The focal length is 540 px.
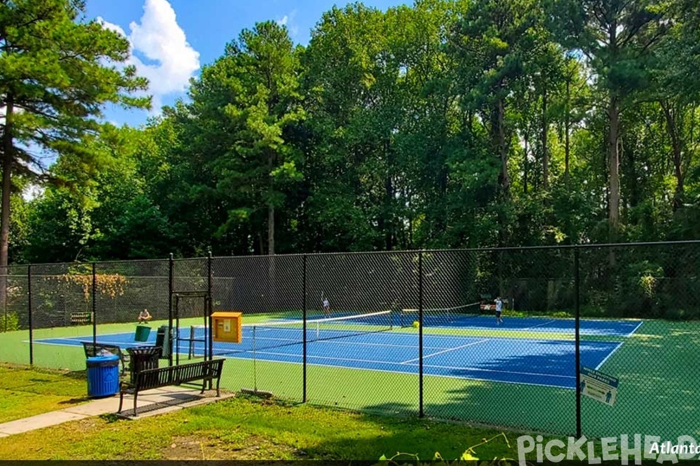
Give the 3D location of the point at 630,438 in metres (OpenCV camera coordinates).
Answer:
(3.62, 2.65, 6.94)

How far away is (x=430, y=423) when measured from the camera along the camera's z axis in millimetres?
7666

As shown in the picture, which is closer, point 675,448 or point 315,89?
point 675,448

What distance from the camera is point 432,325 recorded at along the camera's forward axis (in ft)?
77.2

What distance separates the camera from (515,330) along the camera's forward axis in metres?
21.1

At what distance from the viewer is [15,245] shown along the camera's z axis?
41.9 m

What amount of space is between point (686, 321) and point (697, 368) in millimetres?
8383

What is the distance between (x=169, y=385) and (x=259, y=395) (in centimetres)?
158

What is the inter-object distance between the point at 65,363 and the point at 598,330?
1843 cm

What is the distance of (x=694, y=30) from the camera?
21.1 m

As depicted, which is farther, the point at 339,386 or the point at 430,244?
the point at 430,244

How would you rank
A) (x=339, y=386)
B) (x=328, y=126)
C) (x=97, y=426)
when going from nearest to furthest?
1. (x=97, y=426)
2. (x=339, y=386)
3. (x=328, y=126)

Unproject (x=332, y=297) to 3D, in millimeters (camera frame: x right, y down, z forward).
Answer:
(-803, 2924, 24580)

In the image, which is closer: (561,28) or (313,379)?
(313,379)

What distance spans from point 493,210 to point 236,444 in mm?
27928

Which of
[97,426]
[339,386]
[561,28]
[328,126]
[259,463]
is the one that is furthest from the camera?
[328,126]

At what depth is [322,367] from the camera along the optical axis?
13484mm

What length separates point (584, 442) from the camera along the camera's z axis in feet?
21.2

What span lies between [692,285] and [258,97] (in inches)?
1077

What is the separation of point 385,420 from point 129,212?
115ft

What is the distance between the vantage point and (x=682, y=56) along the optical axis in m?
21.0

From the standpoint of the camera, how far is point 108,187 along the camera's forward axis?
1626 inches

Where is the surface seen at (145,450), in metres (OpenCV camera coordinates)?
(-2.49, 2.66, 6.68)
